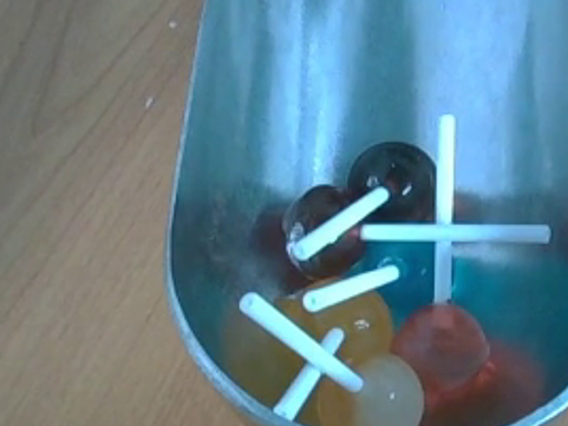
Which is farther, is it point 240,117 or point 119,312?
point 119,312

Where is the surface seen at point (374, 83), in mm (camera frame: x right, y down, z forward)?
(15, -21, 137)

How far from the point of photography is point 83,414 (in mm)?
289

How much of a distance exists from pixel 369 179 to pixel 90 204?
21.1 cm

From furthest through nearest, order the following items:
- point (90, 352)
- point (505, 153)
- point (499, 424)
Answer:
1. point (90, 352)
2. point (505, 153)
3. point (499, 424)

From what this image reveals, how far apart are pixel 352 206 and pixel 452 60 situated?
1.34 inches

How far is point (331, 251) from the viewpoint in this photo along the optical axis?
0.382ft

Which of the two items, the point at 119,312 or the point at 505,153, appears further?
the point at 119,312

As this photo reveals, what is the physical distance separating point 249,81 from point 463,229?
4.0 cm

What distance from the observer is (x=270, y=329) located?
0.108 meters

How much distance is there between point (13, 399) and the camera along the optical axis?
0.959 ft

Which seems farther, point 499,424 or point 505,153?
point 505,153

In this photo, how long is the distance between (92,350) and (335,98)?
0.190 metres

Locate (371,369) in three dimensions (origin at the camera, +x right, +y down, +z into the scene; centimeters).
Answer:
(1.2, 2.1, 10.7)

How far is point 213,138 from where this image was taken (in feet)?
0.386

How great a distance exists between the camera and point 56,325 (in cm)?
30.2

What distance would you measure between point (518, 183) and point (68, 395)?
21.4 cm

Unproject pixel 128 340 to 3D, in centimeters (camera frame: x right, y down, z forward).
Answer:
(-5.4, 4.5, 29.9)

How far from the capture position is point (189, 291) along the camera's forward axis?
0.341 ft

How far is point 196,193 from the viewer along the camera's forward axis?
0.363 feet

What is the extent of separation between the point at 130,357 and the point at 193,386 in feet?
0.082

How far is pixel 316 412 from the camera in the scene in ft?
0.342

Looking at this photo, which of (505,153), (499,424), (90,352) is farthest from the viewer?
(90,352)
